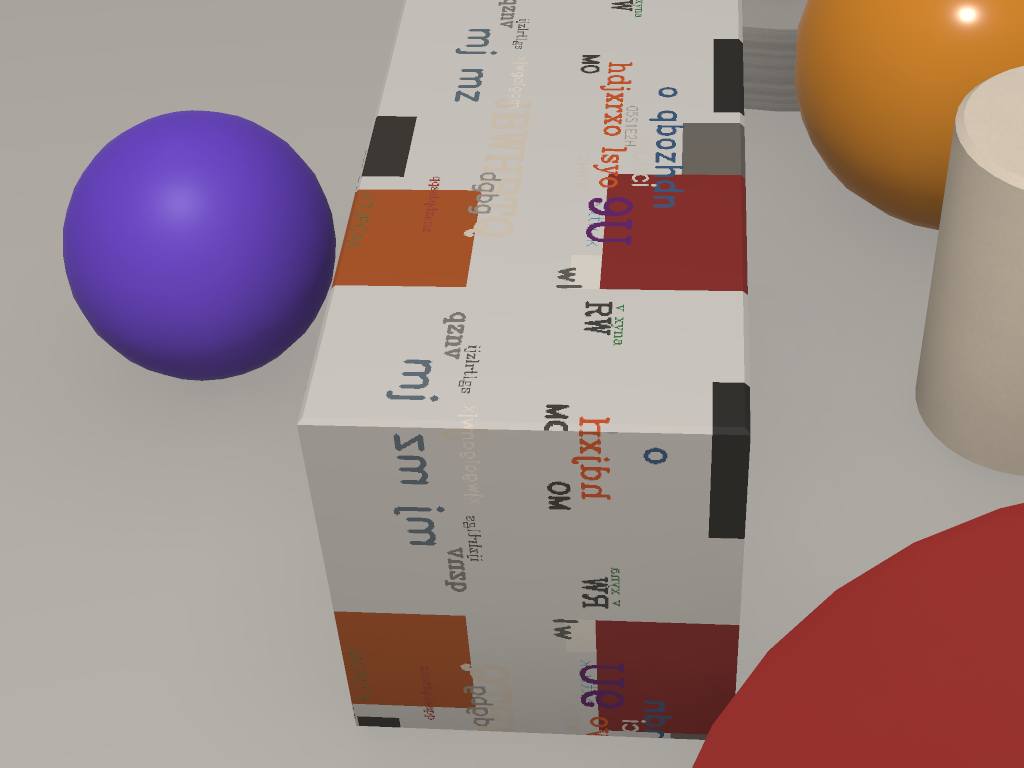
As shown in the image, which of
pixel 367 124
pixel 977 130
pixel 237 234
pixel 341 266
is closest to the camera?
pixel 341 266

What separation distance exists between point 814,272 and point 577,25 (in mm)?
94

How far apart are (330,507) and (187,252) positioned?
9.0 centimetres

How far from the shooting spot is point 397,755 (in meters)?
0.301

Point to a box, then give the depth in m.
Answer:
[541,373], 0.257 m

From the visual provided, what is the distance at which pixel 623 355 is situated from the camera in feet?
0.850

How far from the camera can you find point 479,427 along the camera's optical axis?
0.250 metres

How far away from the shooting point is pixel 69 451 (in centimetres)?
36.0

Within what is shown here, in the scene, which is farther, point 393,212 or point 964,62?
point 964,62

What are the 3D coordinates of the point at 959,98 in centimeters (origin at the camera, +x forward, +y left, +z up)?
(35.0, -9.1, 5.8)

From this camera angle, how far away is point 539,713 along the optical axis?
297 millimetres

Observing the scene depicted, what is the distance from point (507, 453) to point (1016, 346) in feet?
0.379

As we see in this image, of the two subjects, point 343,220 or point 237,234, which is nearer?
point 237,234

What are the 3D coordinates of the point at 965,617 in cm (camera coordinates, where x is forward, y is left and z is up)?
(29.7, -7.9, -4.0)

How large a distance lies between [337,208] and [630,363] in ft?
0.573

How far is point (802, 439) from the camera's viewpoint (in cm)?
35.1

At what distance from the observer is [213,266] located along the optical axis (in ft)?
1.103

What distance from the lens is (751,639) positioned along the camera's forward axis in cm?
31.5
